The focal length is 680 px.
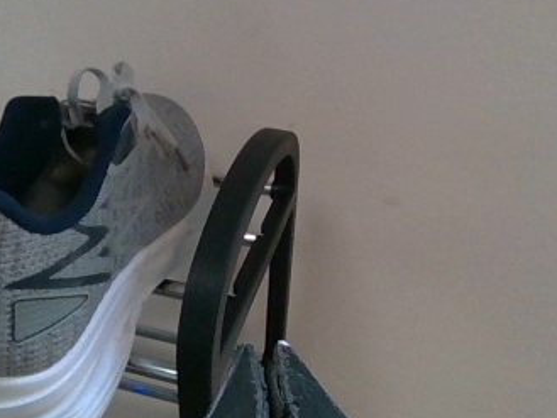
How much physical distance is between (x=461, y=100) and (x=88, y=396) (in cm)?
31.7

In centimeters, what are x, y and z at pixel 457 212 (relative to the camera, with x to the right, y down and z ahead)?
(13.1, 0.3, 51.3)

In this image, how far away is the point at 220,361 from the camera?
1.072 feet

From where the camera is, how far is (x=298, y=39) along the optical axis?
1.521 ft

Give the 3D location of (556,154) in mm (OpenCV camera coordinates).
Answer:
(188, -37, 478)

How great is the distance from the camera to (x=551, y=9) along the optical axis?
0.43m

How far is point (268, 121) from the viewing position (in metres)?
0.50

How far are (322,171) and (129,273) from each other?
0.23 m

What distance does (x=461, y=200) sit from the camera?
0.51m

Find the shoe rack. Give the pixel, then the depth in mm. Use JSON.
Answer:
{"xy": [234, 247], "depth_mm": 316}

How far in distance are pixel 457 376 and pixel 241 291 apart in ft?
0.97

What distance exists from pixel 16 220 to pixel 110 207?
61 millimetres

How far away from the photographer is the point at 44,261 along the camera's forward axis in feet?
0.81

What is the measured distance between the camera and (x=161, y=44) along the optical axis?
48.4 centimetres

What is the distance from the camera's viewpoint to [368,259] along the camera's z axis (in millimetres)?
549

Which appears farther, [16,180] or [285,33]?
[285,33]

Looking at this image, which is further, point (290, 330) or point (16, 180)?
point (290, 330)

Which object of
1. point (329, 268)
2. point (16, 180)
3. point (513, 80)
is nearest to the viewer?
point (16, 180)
